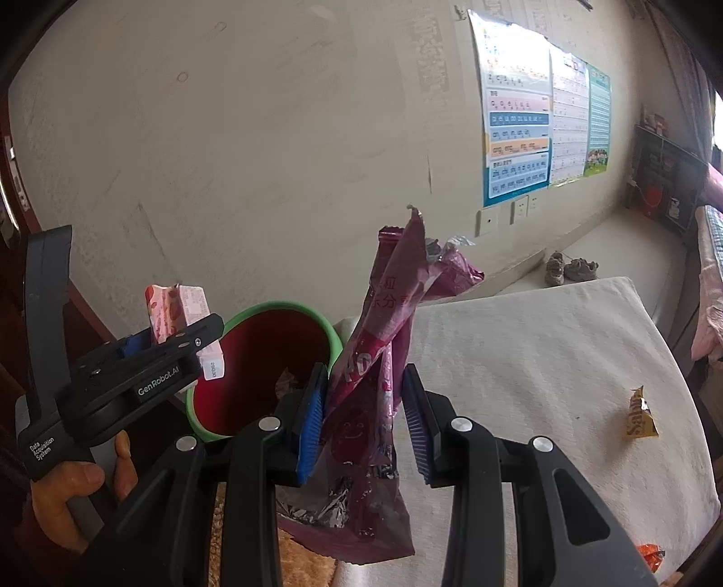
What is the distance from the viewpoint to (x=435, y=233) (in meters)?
0.698

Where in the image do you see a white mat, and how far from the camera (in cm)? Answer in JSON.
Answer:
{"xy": [542, 361], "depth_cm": 30.2}

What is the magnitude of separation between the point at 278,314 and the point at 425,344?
0.231 meters

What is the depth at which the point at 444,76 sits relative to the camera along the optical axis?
437 millimetres

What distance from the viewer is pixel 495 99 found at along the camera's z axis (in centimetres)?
51.2

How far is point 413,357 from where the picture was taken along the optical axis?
13.74 inches

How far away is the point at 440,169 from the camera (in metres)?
0.586

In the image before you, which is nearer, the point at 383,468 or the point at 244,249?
the point at 383,468

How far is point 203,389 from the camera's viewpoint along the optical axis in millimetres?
367

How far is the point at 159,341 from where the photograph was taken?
164mm

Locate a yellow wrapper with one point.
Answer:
(639, 415)

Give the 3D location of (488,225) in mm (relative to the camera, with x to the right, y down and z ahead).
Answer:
(391, -243, 773)

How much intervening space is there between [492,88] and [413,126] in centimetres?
28.6

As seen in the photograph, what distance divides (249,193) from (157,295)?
33.4cm

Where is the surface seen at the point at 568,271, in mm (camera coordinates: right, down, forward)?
(893, -140, 951)

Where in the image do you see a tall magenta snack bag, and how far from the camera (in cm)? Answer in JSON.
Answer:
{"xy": [375, 315], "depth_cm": 9.8}

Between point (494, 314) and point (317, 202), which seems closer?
point (494, 314)

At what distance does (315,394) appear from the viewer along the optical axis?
9.5 cm

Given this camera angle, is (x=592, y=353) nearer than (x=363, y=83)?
Yes

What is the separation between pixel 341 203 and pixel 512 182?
56.5 centimetres

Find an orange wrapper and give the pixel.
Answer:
(650, 553)
